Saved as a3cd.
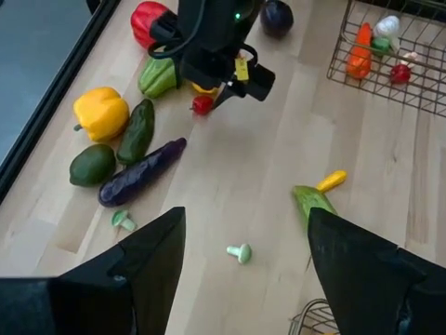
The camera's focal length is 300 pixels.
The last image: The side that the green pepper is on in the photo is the left.
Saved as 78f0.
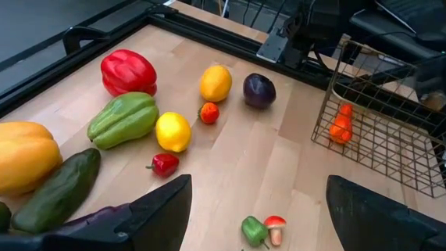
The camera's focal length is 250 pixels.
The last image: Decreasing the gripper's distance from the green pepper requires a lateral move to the left.
